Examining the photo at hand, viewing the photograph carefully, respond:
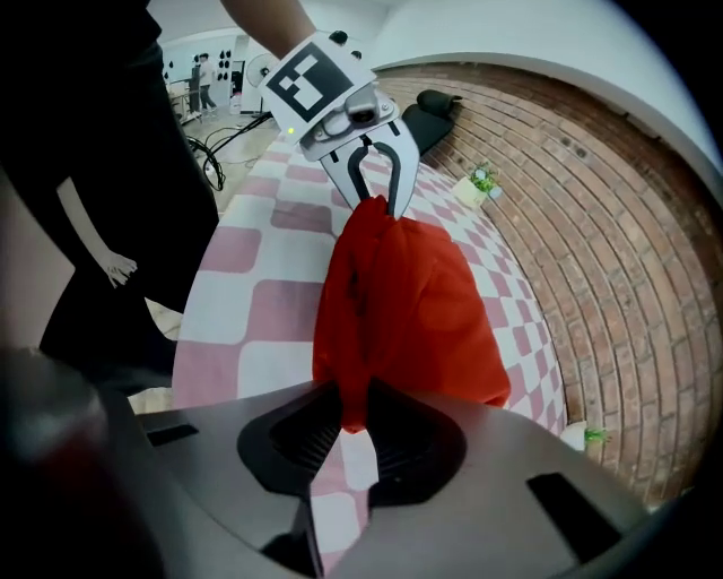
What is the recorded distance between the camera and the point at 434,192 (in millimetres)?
456

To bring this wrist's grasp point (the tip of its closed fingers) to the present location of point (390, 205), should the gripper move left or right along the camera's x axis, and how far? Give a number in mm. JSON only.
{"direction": "right", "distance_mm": 44}

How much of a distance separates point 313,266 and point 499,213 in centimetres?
75.9

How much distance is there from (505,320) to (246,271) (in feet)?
1.438

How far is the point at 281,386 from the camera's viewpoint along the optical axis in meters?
0.128

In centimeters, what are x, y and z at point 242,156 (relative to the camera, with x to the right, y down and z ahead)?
(-134.6, -164.5, 144.9)

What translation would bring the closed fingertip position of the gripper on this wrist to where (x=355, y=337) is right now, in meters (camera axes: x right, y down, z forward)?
(0.006, -0.025, 0.008)

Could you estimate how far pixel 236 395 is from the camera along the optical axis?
11.1 centimetres

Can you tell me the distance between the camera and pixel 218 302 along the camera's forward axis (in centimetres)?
13.9

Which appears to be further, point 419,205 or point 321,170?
point 419,205

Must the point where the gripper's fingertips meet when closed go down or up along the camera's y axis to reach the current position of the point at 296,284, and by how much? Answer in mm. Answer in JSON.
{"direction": "up", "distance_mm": 65}

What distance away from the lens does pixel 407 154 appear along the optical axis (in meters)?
0.134

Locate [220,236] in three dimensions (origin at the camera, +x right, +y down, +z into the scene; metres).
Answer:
(-0.163, -0.071, 0.168)

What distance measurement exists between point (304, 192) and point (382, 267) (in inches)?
8.52

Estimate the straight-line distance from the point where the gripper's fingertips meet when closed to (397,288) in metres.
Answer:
0.073

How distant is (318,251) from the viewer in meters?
0.204

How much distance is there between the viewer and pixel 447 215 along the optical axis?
40.0 centimetres

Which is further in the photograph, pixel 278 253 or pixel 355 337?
pixel 278 253

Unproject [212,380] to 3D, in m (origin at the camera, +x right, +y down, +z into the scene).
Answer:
(-0.120, 0.071, 0.109)

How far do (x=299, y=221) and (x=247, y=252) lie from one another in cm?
8.4

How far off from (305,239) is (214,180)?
1.917m

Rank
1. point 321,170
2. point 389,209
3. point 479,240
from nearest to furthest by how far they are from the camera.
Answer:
point 389,209 < point 321,170 < point 479,240

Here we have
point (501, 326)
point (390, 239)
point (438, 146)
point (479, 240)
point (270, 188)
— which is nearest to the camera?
point (390, 239)

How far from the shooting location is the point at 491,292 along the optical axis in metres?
0.304

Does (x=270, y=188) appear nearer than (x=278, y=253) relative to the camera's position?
No

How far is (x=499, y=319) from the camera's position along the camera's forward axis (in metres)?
0.271

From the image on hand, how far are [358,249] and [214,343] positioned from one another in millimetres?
153
